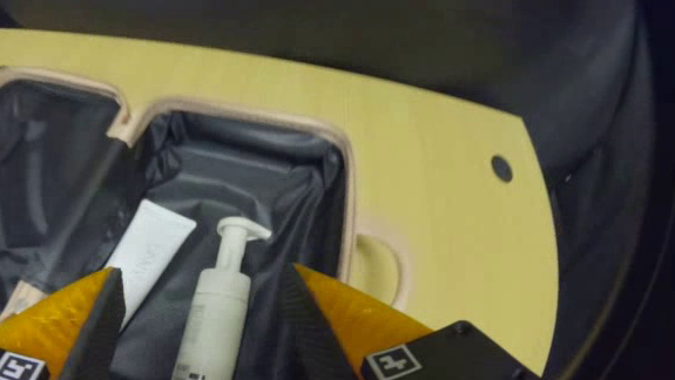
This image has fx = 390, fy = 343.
nearer to lens (pixel column 287, row 0 / pixel column 418, row 286):
Pixel column 418, row 286.
true distance pixel column 410, row 114 to pixel column 287, row 0:
25.8 cm.
distance to pixel column 387, row 66 minus distance to pixel column 284, row 8:
10.7 cm.
direct distance pixel column 477, row 5–pixel column 352, row 95:
26.8 cm.
